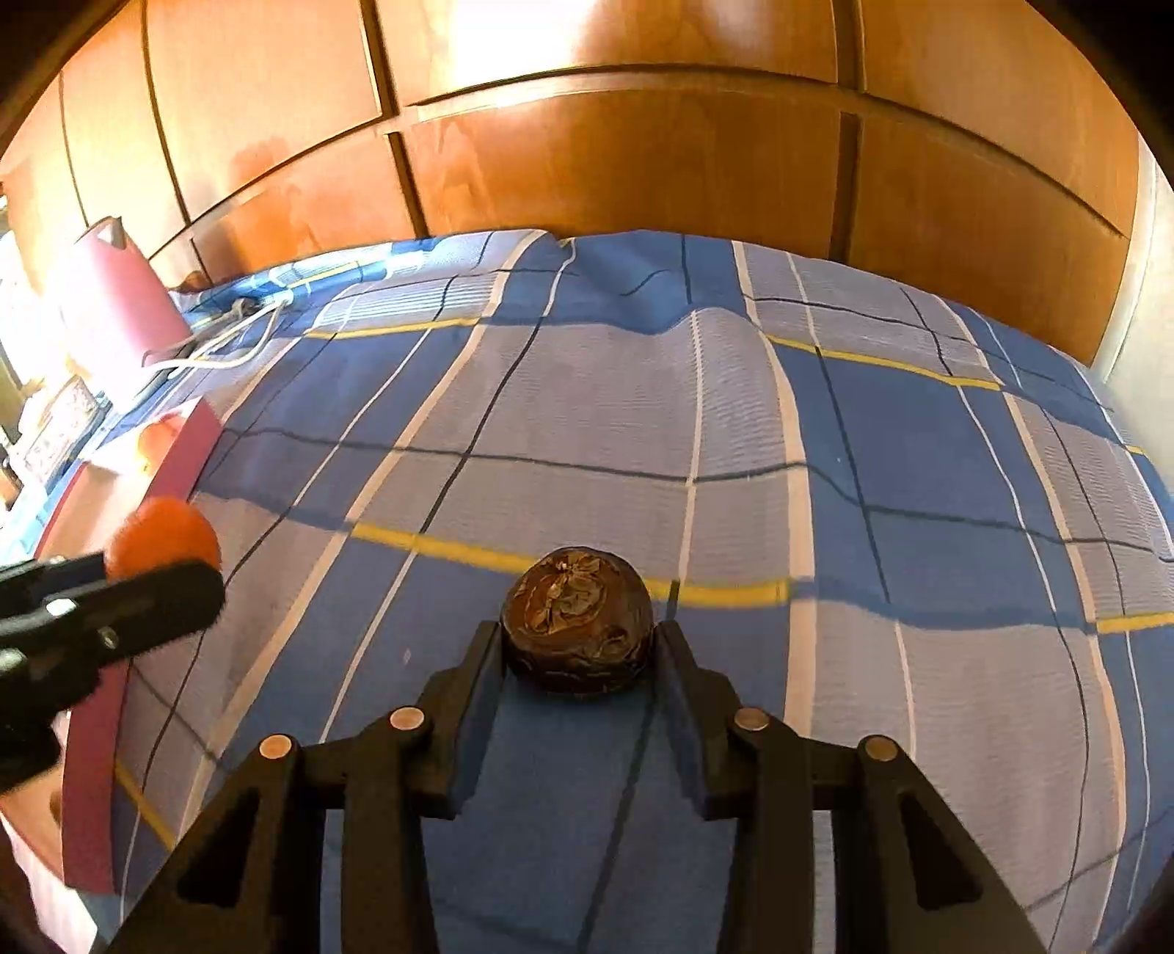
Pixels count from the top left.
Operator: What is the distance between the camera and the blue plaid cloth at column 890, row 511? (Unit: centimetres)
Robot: 14.5 centimetres
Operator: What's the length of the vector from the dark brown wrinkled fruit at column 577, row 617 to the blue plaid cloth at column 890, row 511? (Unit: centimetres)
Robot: 12.8 centimetres
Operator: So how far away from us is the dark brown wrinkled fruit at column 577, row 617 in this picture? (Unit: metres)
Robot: 0.111 metres
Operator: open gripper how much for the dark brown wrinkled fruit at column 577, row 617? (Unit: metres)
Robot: 0.039 metres
